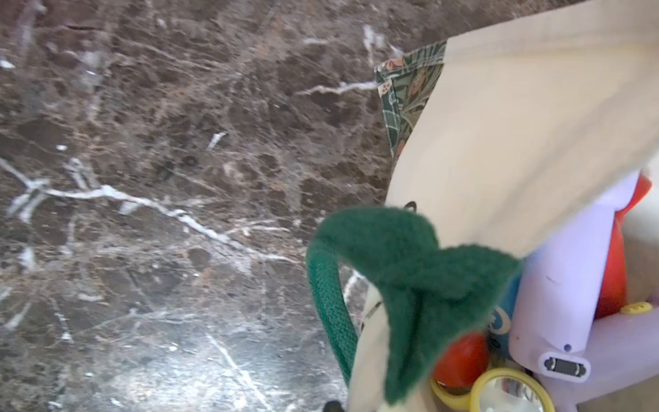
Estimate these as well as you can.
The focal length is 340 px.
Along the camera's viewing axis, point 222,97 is 26cm out.
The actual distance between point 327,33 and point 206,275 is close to 19cm.
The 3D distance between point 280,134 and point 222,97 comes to 5cm.
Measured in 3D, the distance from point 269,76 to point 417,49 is 12cm.
